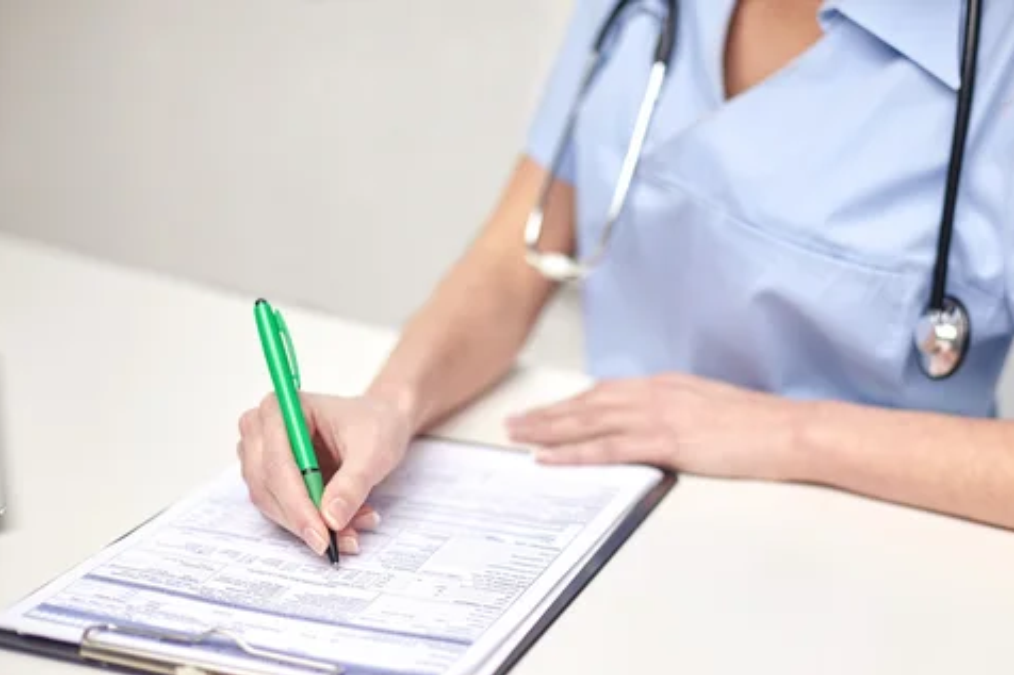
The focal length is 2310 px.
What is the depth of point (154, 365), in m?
1.41
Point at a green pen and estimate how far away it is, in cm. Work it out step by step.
Pixel: (290, 403)
Edge pixels: (263, 299), (335, 563)
Size in the image = sqrt((335 - 263)^2 + (563 - 299)^2) = 274 px
Physical size ≈ 14.0 cm
Depth = focal length * physical size / size in the image = 2310 * 14.0 / 274 = 118.0 cm
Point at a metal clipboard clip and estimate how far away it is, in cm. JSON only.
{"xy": [207, 667], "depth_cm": 104.1}
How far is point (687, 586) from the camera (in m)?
1.14
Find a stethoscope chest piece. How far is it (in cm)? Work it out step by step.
Pixel: (942, 339)
Edge pixels: (934, 377), (953, 299)
Size in the image = sqrt((953 - 934)^2 + (377 - 299)^2) = 80 px
Physical size ≈ 4.6 cm
Depth = focal length * physical size / size in the image = 2310 * 4.6 / 80 = 132.8 cm
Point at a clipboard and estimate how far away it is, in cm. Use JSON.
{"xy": [301, 669], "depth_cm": 103.6}
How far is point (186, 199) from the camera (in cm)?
166.2
